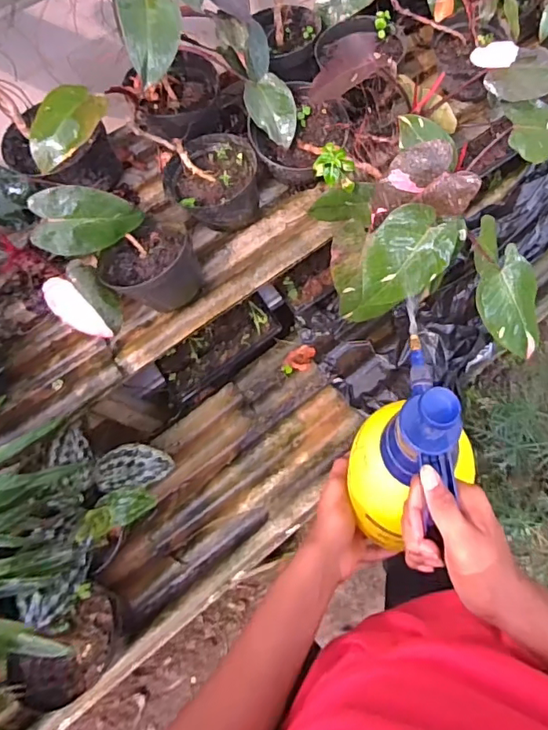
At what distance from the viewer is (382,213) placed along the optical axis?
29.63 inches

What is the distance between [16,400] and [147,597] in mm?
472

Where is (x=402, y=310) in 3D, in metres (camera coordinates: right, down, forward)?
(0.309, -0.139, 1.195)

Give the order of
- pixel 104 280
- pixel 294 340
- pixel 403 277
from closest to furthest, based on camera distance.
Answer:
pixel 403 277, pixel 104 280, pixel 294 340

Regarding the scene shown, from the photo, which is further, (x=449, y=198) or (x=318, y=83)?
(x=318, y=83)

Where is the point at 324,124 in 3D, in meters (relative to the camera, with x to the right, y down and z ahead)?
(0.097, -0.481, 0.937)

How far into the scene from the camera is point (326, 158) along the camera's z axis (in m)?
0.82

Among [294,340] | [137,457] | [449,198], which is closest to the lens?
[449,198]

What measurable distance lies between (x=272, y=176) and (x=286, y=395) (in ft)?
1.65

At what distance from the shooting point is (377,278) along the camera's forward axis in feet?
2.57

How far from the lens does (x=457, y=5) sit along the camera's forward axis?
916 mm

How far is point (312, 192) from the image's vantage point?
1.02 meters

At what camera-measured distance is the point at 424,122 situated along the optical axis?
2.474ft

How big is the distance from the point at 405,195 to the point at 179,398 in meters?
0.72

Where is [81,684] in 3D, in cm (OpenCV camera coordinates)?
(-30.9, 51.6, 111.4)

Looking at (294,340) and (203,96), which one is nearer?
(203,96)

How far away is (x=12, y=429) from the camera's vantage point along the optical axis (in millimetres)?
994

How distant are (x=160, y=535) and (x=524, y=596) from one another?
917mm

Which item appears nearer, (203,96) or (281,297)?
(203,96)

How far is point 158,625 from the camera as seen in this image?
119.3 centimetres

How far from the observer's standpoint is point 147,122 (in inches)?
39.26

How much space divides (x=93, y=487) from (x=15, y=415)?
0.717 ft

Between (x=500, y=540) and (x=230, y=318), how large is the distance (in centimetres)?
92.6
